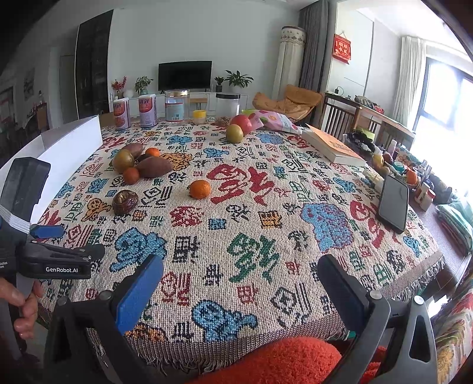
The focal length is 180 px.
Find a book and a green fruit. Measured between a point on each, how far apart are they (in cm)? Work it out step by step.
Book: at (334, 148), depth ≈ 44.8 cm
Green fruit: at (234, 133), depth ≈ 44.6 cm
Offset across the image ≈ 28.2 cm
Depth offset = 44.8 − 44.6 = 0.2 cm
Distance = √(offset across the image² + depth offset²) = √(28.2² + 0.2²) = 28.2 cm
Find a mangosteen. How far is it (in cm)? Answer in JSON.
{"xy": [125, 201], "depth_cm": 22.5}
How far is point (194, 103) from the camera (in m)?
2.387
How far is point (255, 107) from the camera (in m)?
1.908
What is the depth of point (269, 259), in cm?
20.3
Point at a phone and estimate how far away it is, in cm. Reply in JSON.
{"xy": [394, 202], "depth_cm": 28.8}
